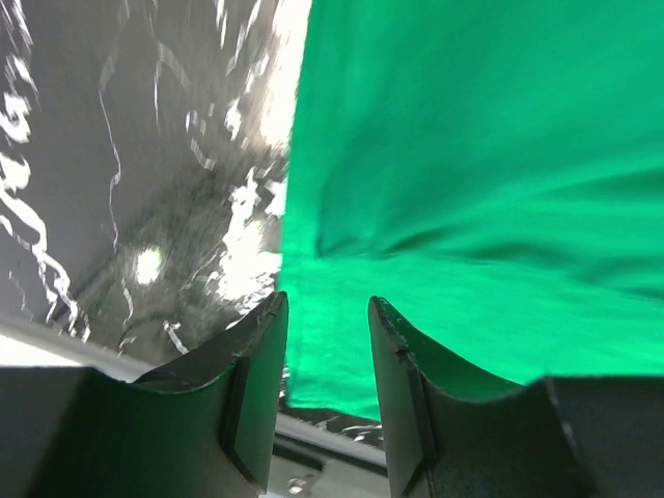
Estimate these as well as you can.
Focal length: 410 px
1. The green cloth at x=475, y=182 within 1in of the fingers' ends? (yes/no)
no
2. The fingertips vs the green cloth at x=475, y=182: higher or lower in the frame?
lower
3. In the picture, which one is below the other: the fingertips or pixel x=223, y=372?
pixel x=223, y=372
